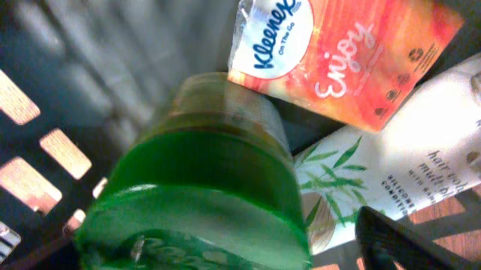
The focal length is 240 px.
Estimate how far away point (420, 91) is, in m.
0.115
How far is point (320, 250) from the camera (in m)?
0.117
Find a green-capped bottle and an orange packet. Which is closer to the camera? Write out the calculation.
Green-capped bottle: at (196, 208), depth ≈ 5.7 cm
Orange packet: at (338, 55), depth ≈ 9.4 cm
Comparison: 5.7 < 9.4
Answer: green-capped bottle
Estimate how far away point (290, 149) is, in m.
0.142
